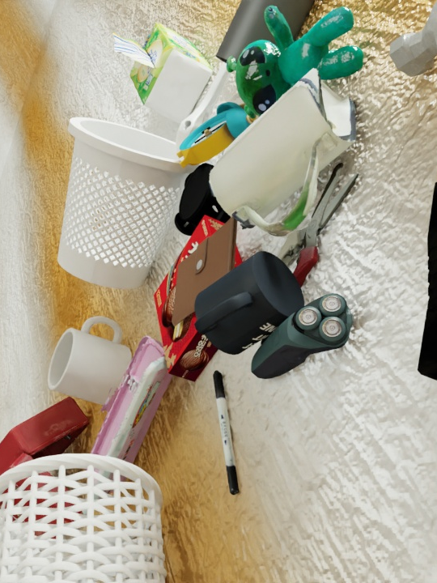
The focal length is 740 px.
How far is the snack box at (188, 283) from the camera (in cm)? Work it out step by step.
Edges: (215, 218), (171, 374)
True size across the line of sight ≈ 19.3 cm
Size in pixels = √((215 − 171)² + (374 − 218)²) = 162 px
Depth = focal length × true size / size in pixels = 740 × 19.3 / 162 = 88.2 cm
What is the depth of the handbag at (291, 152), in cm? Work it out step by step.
Edges: (347, 98), (238, 221)
True size across the line of sight ≈ 16.2 cm
Size in pixels = √((347 − 238)² + (221 − 98)²) = 164 px
Depth = focal length × true size / size in pixels = 740 × 16.2 / 164 = 73.1 cm
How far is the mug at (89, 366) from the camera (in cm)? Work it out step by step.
Edges: (105, 316), (77, 398)
True size across the line of sight ≈ 12.4 cm
Size in pixels = √((105 − 77)² + (398 − 316)²) = 87 px
Depth = focal length × true size / size in pixels = 740 × 12.4 / 87 = 105.5 cm
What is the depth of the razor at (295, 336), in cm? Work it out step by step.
Edges: (251, 362), (352, 315)
True size across the line of sight ≈ 10.0 cm
Size in pixels = √((352 − 251)² + (362 − 315)²) = 111 px
Depth = focal length × true size / size in pixels = 740 × 10.0 / 111 = 66.7 cm
